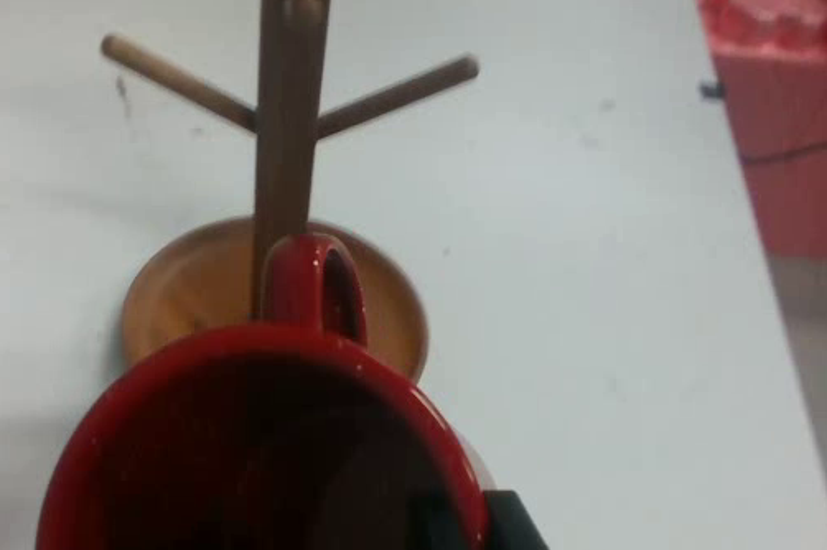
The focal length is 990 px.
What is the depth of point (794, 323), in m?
1.312
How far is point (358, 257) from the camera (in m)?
0.519
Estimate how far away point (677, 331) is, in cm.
52.0
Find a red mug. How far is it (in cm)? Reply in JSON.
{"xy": [185, 498], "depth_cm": 23.2}
